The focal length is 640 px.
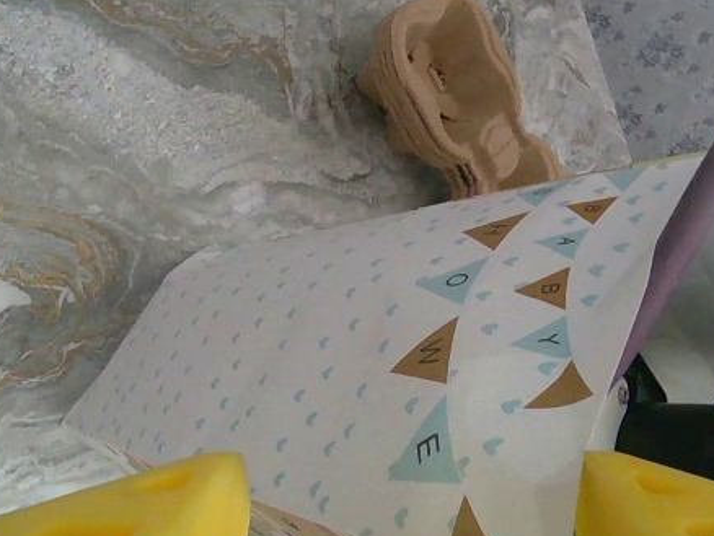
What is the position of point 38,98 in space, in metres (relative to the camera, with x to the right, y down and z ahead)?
(-0.146, -0.078, 0.299)

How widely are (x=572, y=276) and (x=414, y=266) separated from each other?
50 mm

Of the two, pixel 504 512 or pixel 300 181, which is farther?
pixel 300 181

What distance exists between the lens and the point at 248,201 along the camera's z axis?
0.363m

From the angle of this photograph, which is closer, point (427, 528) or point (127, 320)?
point (427, 528)

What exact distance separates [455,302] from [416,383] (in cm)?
2.3

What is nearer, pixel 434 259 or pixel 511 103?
pixel 434 259

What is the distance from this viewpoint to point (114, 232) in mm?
316

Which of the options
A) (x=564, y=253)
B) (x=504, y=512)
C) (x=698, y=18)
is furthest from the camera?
(x=698, y=18)

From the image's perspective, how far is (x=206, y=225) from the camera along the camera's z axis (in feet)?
1.134

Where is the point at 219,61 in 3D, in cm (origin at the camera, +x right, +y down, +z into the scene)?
(-7.7, -11.6, 35.9)

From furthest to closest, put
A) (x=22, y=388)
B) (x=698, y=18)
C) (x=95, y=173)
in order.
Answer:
(x=698, y=18)
(x=95, y=173)
(x=22, y=388)

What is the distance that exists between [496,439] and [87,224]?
25.4cm

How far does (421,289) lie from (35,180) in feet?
0.706

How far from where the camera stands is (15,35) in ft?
0.969

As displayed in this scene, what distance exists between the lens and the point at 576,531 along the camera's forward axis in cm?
9.2

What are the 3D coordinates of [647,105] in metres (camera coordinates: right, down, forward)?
(0.329, -0.184, 0.694)

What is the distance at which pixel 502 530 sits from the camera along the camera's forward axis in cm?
10.0

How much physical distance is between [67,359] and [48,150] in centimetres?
9.5

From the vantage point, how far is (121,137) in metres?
0.322

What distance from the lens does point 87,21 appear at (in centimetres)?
31.6

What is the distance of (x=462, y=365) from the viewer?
12.8 centimetres

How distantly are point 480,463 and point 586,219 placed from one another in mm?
66
